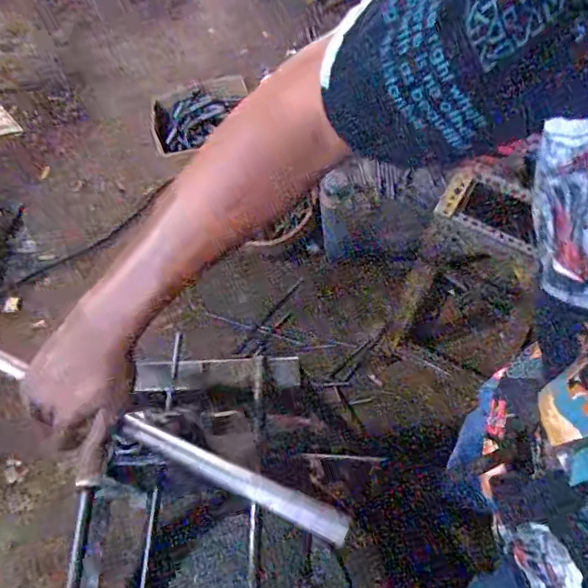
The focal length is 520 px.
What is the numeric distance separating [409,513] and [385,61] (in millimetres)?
560

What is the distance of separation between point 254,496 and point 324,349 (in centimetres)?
30.2

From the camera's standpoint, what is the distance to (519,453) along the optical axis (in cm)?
45.8

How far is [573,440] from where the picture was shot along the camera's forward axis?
0.330 m

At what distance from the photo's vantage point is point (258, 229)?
0.436 m

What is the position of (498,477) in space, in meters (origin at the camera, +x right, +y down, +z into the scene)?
(0.197, 0.177, 0.484)

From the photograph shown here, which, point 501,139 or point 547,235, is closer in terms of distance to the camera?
point 501,139

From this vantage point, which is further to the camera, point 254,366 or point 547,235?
point 254,366

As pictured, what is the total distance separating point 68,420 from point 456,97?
37.3 centimetres

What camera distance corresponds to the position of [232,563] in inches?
24.91

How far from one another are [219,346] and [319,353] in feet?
0.435

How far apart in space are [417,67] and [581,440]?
0.820 ft

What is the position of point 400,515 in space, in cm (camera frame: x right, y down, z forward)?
(13.7, 28.8, 65.6)

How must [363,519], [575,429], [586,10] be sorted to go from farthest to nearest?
1. [363,519]
2. [575,429]
3. [586,10]

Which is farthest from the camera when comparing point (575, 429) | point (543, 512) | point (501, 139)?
point (543, 512)

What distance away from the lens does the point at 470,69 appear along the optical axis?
0.267 meters

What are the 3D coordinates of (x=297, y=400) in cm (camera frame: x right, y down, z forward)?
(0.5, 14.7, 70.7)

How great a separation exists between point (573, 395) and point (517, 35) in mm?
206

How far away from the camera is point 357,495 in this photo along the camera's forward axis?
2.214 ft

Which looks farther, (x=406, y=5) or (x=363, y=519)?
(x=363, y=519)

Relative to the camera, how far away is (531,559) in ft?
1.416

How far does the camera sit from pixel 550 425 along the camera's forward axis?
0.337m

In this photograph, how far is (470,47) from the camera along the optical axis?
25.7 cm
